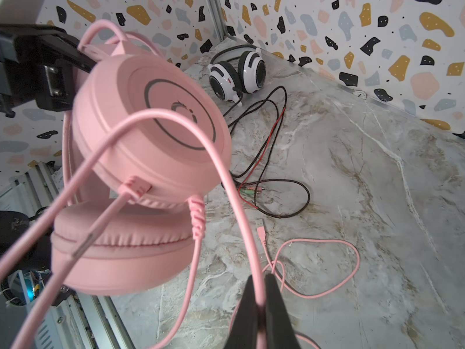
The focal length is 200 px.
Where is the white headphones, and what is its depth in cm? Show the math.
Location: (229, 81)
Edge pixels: (209, 81), (264, 64)
Size in pixels = √((264 − 209)² + (81 − 64)²) = 58 px
Real size ≈ 15.5 cm
Depth = focal length × real size ÷ size in pixels = 200 × 15.5 ÷ 58 = 53.4 cm
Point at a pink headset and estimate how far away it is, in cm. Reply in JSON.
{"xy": [150, 137], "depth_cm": 11.1}
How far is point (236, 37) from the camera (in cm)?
75.7
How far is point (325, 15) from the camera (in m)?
0.486
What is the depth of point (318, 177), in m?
0.435
